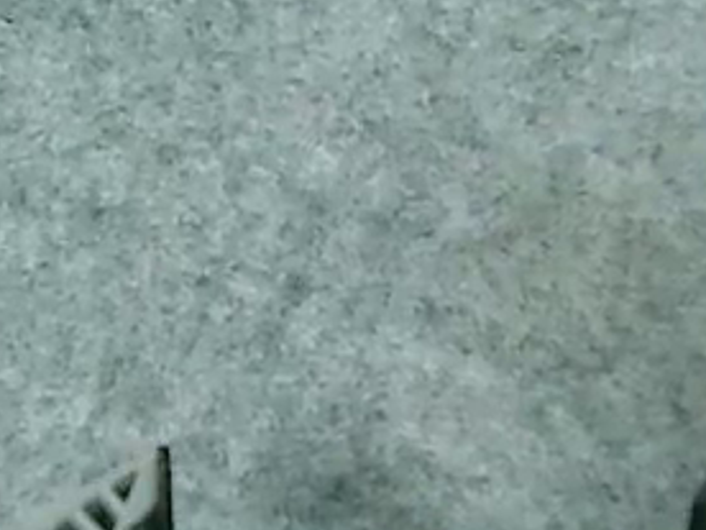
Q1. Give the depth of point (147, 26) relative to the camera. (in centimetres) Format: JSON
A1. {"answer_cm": 15.7}

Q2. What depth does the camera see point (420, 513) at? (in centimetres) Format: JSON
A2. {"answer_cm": 14.0}

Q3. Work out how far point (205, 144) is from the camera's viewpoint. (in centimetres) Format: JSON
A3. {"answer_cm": 15.3}

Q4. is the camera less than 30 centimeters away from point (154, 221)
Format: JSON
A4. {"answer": true}

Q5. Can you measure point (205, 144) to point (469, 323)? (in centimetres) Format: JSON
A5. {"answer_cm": 4.1}

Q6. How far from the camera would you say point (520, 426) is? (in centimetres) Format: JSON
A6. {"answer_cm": 14.5}

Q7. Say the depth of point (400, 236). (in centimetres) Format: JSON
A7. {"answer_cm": 15.1}

